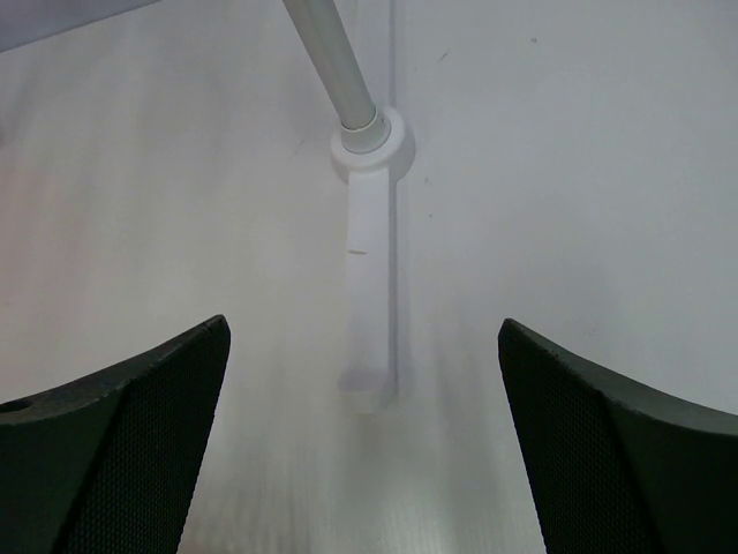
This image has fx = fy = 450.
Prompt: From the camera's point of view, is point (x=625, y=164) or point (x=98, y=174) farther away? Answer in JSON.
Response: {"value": "point (x=98, y=174)"}

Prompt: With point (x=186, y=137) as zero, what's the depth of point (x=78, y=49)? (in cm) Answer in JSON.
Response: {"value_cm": 10}

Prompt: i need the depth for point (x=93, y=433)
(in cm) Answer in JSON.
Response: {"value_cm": 8}

